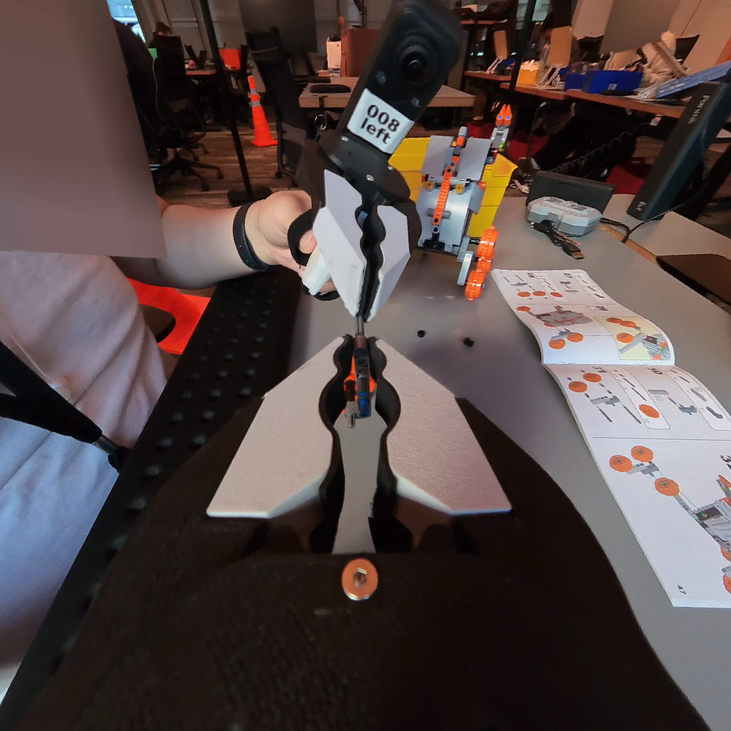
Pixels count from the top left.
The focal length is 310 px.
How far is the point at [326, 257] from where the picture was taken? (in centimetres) 16.7 centimetres.
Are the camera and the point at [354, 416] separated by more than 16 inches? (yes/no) No.
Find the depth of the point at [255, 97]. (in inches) 149.8 inches.
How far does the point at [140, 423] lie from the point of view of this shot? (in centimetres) 26.1 centimetres.
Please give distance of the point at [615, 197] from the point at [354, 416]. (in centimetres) 79.8 centimetres.
